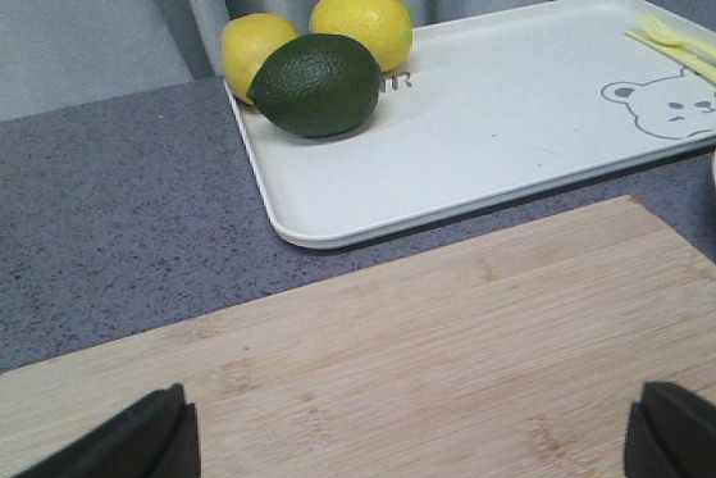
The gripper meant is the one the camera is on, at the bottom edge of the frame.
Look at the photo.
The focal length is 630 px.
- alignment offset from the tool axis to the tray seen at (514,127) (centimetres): right 7.5, up 1.9
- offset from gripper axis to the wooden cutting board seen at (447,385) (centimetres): right 1.7, down 5.5
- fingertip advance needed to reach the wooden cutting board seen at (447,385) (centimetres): 12.3
